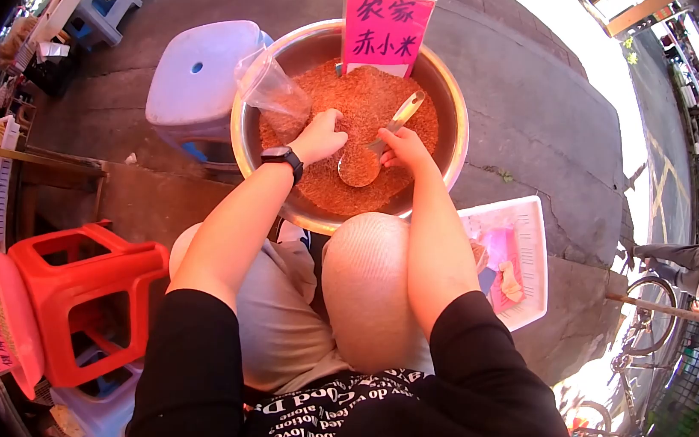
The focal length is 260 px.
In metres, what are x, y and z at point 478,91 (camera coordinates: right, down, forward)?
(0.496, -0.496, 0.849)

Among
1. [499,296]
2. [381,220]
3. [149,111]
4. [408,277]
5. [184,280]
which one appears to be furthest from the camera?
[499,296]

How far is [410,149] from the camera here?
41.2 centimetres

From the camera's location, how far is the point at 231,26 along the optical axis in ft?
1.358

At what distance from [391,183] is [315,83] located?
25.4 cm

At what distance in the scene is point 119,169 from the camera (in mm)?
595

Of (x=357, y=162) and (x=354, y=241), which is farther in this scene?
(x=357, y=162)

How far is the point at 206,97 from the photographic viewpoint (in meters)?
0.415

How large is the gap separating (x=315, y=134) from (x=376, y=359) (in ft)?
1.058

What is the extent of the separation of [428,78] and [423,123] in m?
0.096

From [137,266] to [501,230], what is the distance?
998 millimetres

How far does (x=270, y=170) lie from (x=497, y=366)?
1.022 ft

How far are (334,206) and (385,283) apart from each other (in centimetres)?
22.9

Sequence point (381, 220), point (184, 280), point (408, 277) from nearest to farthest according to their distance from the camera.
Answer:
point (184, 280)
point (408, 277)
point (381, 220)

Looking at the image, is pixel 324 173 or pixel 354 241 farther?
pixel 324 173

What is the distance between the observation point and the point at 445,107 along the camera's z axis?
0.448 m

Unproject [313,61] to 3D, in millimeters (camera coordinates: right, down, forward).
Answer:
(-83, -354, 516)

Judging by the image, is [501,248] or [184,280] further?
[501,248]

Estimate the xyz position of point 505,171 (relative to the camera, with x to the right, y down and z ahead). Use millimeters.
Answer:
(600, -182, 877)

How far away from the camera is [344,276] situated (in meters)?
0.288

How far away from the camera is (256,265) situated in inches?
12.81

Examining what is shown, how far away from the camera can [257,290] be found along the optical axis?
0.314m

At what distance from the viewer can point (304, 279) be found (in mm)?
513
